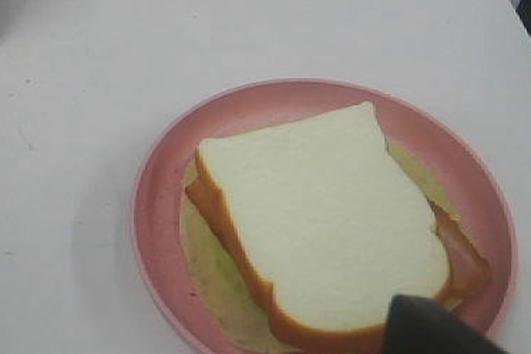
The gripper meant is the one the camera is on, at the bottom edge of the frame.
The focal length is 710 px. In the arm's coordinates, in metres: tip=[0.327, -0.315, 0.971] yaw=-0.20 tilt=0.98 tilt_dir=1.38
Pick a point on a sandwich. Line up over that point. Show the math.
Sandwich: at (319, 221)
Spot straight below the gripper: below the picture
Gap right in the picture: about 0.074 m
Gap up in the picture: about 0.143 m
Picture right, in the arm's axes = (cos(yaw), sin(yaw)) = (cos(-0.20), sin(-0.20)) = (0.980, -0.199)
Picture up, in the arm's axes = (-sin(yaw), cos(yaw)) = (0.199, 0.980)
Move = gap right * picture right + gap up * picture up = 0.074 * (0.980, -0.199) + 0.143 * (0.199, 0.980) = (0.101, 0.125) m
Target = tip + move = (0.327, -0.315) + (0.101, 0.125) = (0.428, -0.190) m
Distance to move = sqrt(0.101^2 + 0.125^2) = 0.161 m
Lined up before the move (within 0.02 m)? 0.161 >= 0.02, so no
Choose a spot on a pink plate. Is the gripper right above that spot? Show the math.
Pink plate: at (164, 236)
Spot straight below the gripper: below the picture
Gap right in the picture: about -0.006 m
Gap up in the picture: about 0.159 m
Picture right, in the arm's axes = (cos(yaw), sin(yaw)) = (cos(-0.20), sin(-0.20)) = (0.980, -0.199)
Picture up, in the arm's axes = (-sin(yaw), cos(yaw)) = (0.199, 0.980)
Move = gap right * picture right + gap up * picture up = -0.006 * (0.980, -0.199) + 0.159 * (0.199, 0.980) = (0.026, 0.157) m
Target = tip + move = (0.327, -0.315) + (0.026, 0.157) = (0.353, -0.158) m
Distance to move = sqrt(0.026^2 + 0.157^2) = 0.159 m
Lined up (within 0.02 m)? 0.159 >= 0.02, so no
